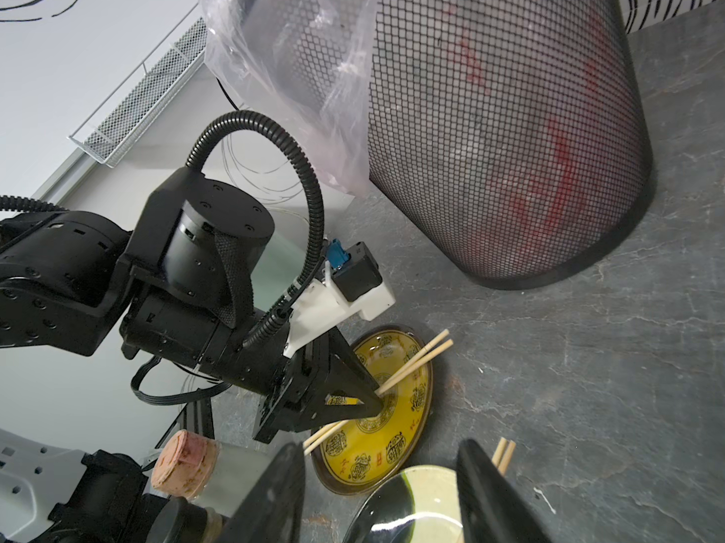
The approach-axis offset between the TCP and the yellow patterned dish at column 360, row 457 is 5.2 in.
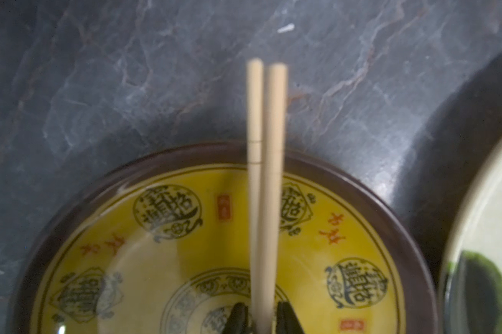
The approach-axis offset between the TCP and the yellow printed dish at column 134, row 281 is 0.2 in.
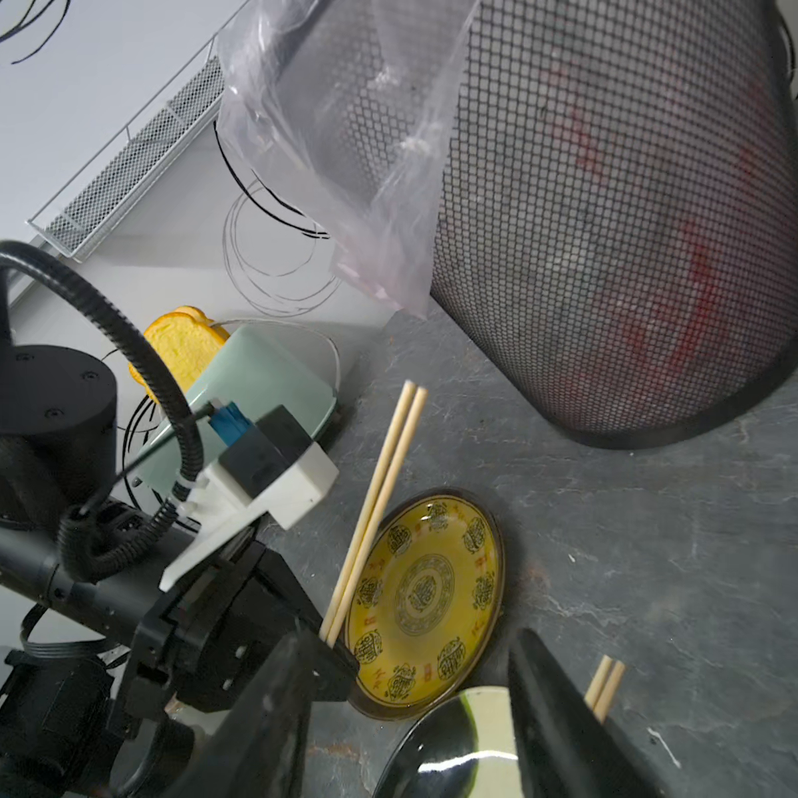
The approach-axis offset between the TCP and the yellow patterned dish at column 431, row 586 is 6.5 in.
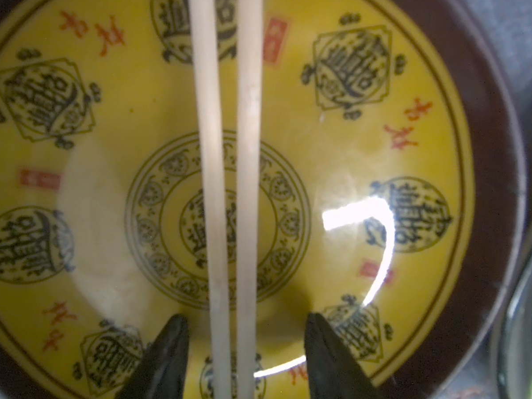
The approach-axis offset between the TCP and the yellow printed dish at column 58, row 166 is 0.3 in.
